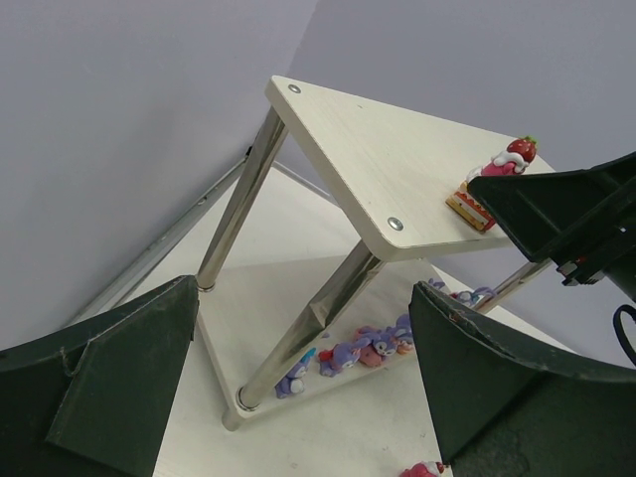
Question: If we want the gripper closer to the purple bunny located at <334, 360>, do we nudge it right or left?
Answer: right

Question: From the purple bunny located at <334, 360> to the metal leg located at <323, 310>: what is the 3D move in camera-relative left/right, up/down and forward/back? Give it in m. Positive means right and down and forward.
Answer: (-0.017, -0.090, -0.170)

